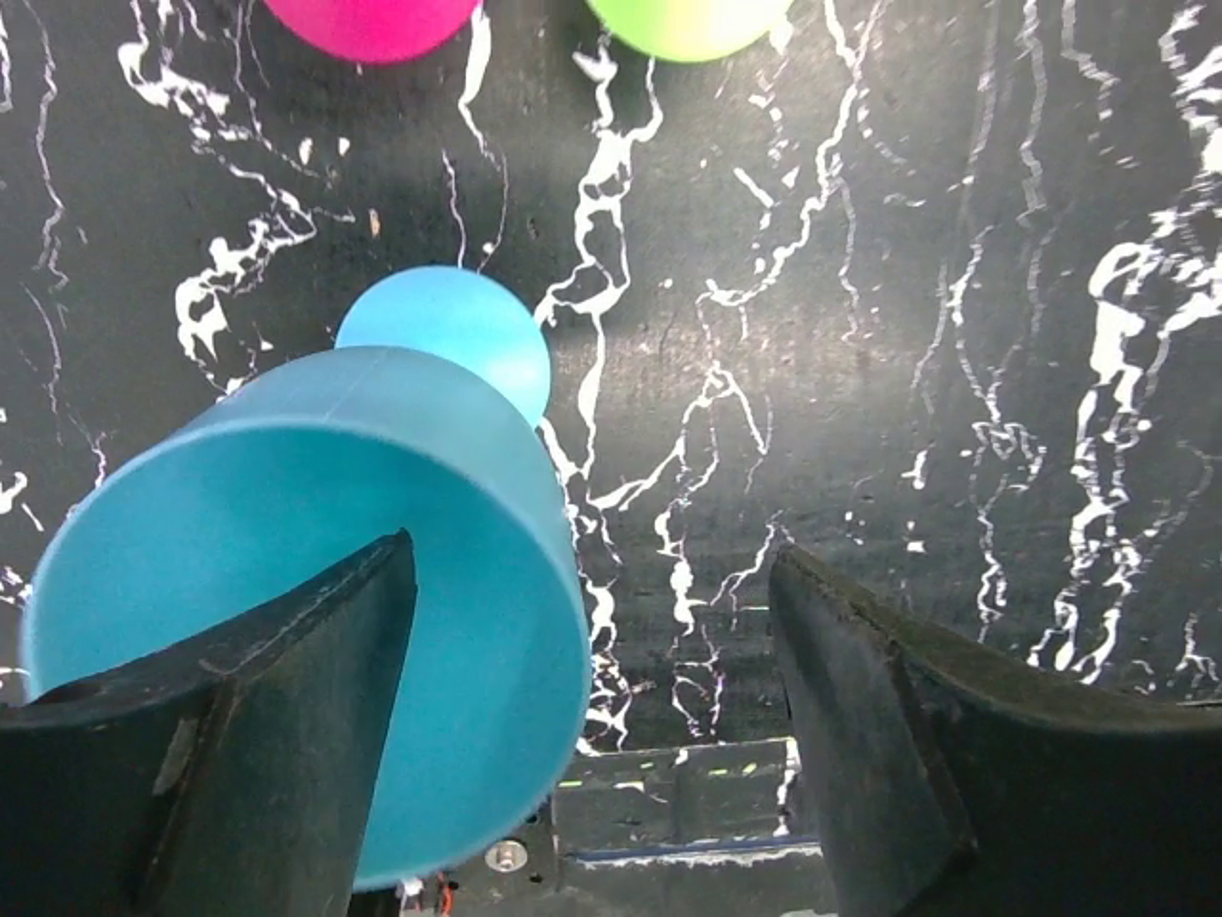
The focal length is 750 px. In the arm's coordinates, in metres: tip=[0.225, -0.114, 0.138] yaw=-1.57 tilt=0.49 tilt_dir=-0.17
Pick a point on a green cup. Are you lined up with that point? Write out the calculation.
Green cup: pixel (673, 29)
Spot straight below the gripper: (562, 382)
Error right in the picture ≈ 0.035 m
Error up in the picture ≈ 0.110 m
Picture right, in the arm's axes = (cos(yaw), sin(yaw)) = (cos(-1.57), sin(-1.57)) = (0.001, -1.000)
Picture up, in the arm's axes = (-sin(yaw), cos(yaw)) = (1.000, 0.001)
Move = error right × picture right + error up × picture up = 0.035 × (0.001, -1.000) + 0.110 × (1.000, 0.001) = (0.110, -0.035) m
Goal = tip + move = (0.225, -0.114) + (0.110, -0.035) = (0.335, -0.149) m
Distance to move = √(0.110² + (-0.035)²) = 0.115 m
Lined up (within 0.02 m)? 0.115 ≥ 0.02, so no
